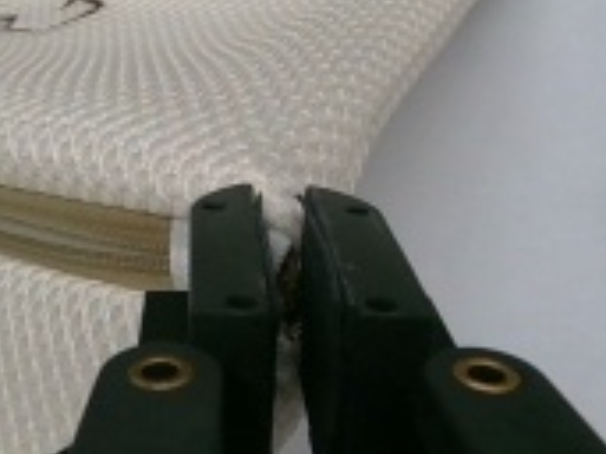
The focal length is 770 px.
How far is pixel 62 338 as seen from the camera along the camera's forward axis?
0.468 feet

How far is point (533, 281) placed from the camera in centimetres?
19.0

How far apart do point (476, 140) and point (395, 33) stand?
0.164 feet

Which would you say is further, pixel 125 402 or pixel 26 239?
pixel 26 239

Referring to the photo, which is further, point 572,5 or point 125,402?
point 572,5

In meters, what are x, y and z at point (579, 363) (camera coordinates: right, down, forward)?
(0.060, 0.030, 0.177)

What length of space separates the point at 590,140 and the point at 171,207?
0.438 ft

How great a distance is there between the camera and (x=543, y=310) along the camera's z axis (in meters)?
0.185

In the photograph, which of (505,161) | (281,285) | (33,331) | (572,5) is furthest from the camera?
(572,5)

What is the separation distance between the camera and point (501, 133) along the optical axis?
8.66 inches

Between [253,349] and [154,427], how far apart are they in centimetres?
1.7

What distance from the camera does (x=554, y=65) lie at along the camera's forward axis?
0.236 m

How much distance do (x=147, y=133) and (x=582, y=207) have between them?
0.118m

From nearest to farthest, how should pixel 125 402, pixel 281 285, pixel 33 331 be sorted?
pixel 125 402 → pixel 281 285 → pixel 33 331

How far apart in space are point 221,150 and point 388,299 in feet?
0.191

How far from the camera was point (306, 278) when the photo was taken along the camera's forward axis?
10.0 centimetres

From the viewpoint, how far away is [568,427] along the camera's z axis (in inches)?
2.63

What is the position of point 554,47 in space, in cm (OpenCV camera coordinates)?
(7.4, -5.4, 24.0)

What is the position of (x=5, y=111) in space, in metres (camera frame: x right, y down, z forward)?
(-0.064, -0.025, 0.159)

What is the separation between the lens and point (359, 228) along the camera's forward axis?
0.320ft

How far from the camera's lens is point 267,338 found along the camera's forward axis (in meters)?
0.080

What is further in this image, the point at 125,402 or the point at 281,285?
the point at 281,285

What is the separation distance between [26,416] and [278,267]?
0.210ft
